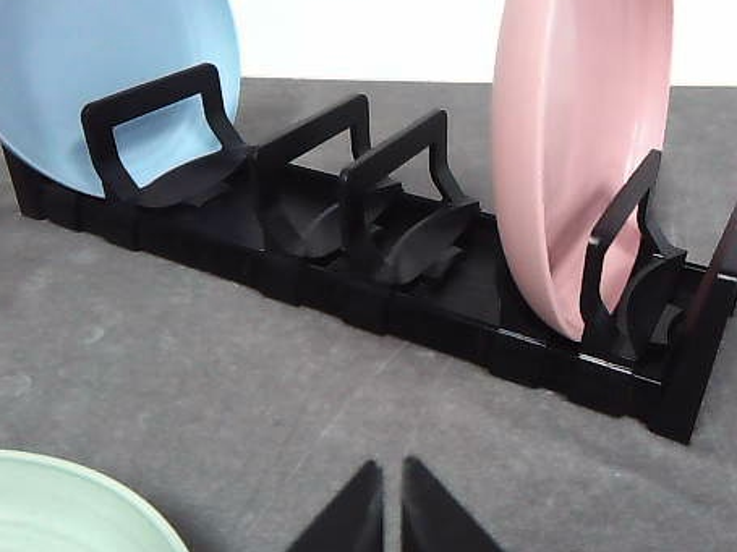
1. I'd like to know which is nearer the camera: the black rack near 394,272 or point 434,28.
The black rack near 394,272
2. what depth is point 319,343 at
Give it in millimetres.
349 millimetres
3. Estimate the real-world distance between point 658,424 and the black rack near 394,272. Give it in millimetres.
139 millimetres
4. What's the camera's distance to the pink plate near 580,99, in millimetres?
354 millimetres
5. Please tell me the depth of point 396,162 as seen from the camera. Give it in millimetres.
372 millimetres
6. What depth would a depth sensor at the camera report for point 423,345, in millimetres?
346 millimetres
7. whats closer to the camera point 658,424 or point 219,60
Point 658,424
8. From where this photo was taken, how far away is point 89,243, in millimetres?
433 millimetres
